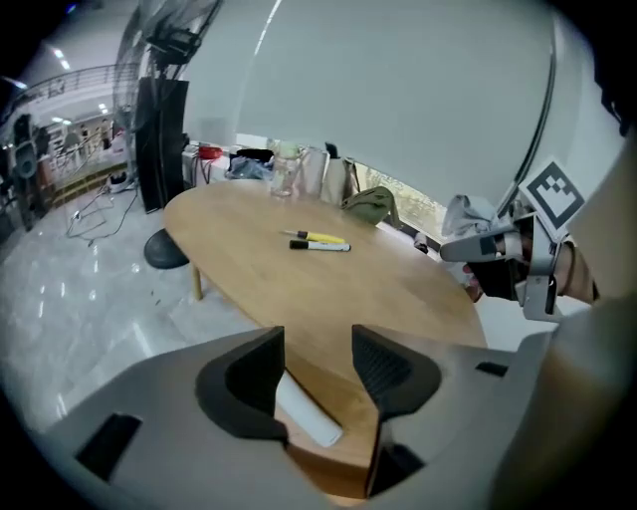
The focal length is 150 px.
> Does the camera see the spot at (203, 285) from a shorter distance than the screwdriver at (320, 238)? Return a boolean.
false
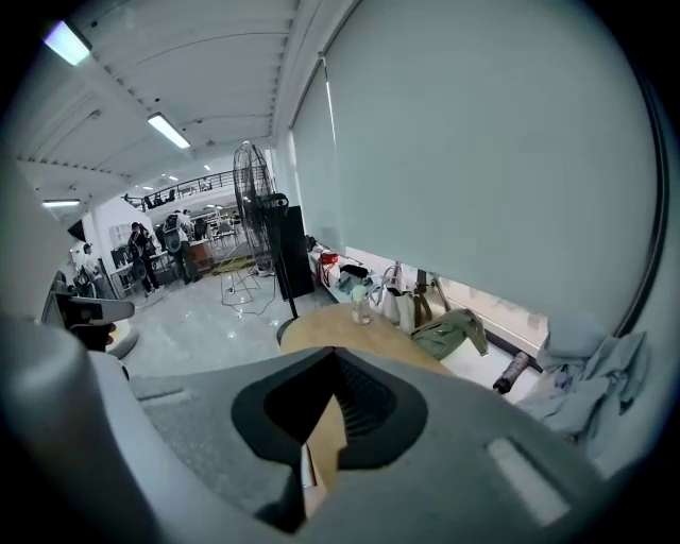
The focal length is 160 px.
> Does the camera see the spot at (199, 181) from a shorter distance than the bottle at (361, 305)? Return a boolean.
false
